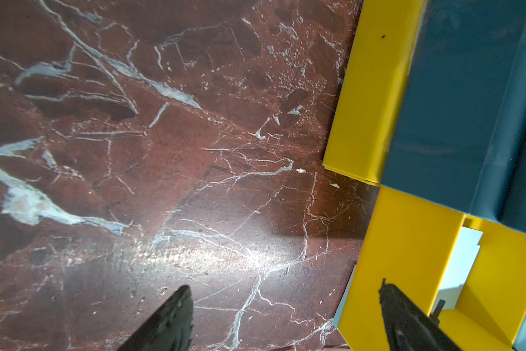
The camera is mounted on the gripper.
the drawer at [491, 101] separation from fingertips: 14.0 centimetres
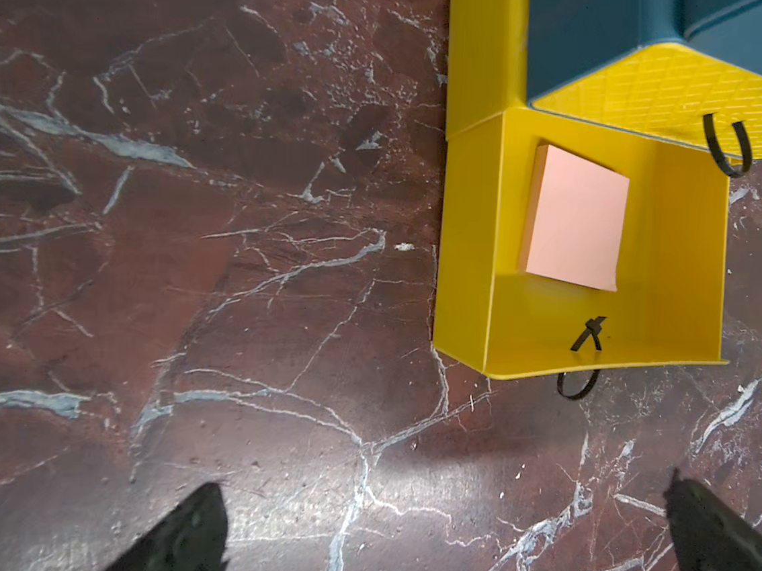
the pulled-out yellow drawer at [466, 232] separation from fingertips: 15.0 centimetres
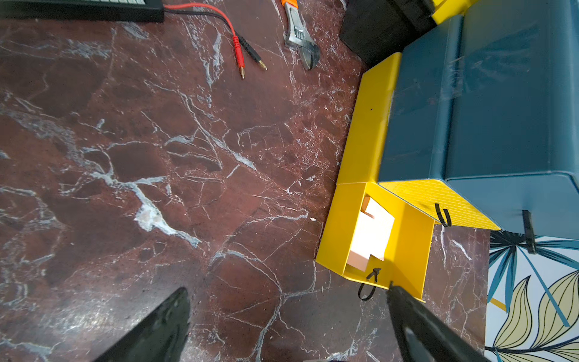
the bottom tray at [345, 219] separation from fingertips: 19.8 centimetres
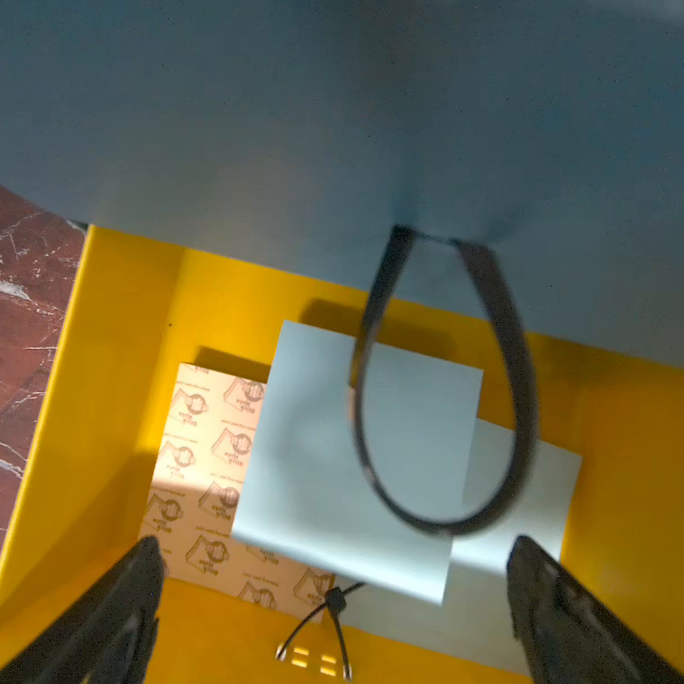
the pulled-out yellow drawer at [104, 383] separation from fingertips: 9.3 centimetres
